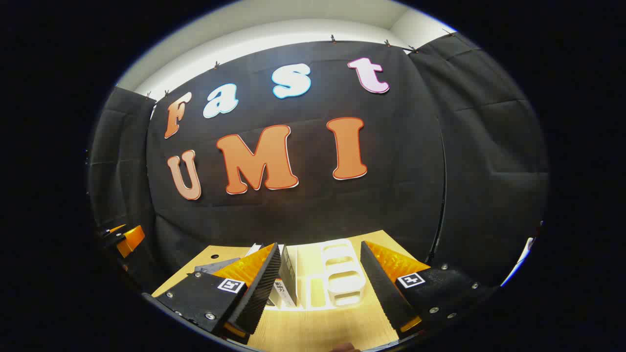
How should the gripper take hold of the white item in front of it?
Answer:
Gently, by its sides, without squeezing hard.
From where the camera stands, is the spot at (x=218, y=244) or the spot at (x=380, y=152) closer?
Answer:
the spot at (x=380, y=152)
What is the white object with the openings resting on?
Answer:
It is resting on the light wooden tabletop.
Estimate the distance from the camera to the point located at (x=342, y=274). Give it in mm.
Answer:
356 mm
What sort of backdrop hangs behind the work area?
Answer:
A black cloth hangs behind it like a curtain.
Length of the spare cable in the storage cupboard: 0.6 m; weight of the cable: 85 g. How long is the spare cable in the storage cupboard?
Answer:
The spare cable is 0.6 m long.
